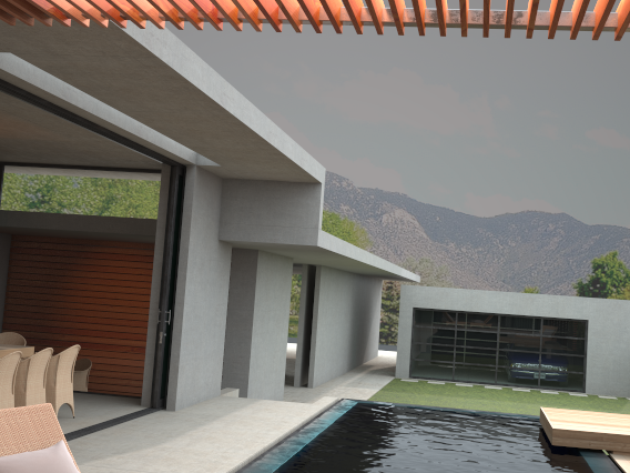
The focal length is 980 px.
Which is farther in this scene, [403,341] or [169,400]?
[403,341]

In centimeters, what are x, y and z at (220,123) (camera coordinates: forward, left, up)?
(967, 94, 112)

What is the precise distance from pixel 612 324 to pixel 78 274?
16.9 meters

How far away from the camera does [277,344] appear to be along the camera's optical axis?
19.4 m

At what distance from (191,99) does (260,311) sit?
31.2 ft

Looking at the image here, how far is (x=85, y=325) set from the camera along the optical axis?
17996mm

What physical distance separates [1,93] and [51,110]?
1.86ft

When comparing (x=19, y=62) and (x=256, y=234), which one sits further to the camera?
(x=256, y=234)

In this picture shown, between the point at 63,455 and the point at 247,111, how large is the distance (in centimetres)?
607

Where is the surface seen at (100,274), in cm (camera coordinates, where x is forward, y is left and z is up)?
(1802, 393, -69)

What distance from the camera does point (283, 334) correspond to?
65.4ft

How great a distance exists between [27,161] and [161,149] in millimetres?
3306

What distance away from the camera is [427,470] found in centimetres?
995

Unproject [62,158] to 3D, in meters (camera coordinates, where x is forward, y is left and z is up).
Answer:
(13.50, 3.49, 1.08)

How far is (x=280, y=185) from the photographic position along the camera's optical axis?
14.4m

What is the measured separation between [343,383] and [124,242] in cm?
980

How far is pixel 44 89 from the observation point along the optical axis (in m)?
8.55

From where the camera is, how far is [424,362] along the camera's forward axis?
97.3 feet

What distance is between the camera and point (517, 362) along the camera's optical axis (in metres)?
29.2

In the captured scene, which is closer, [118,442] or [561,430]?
[118,442]

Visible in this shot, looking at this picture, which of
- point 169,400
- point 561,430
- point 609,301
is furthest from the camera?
point 609,301

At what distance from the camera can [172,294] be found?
43.6ft

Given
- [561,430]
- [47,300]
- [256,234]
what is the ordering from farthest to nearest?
[47,300]
[256,234]
[561,430]
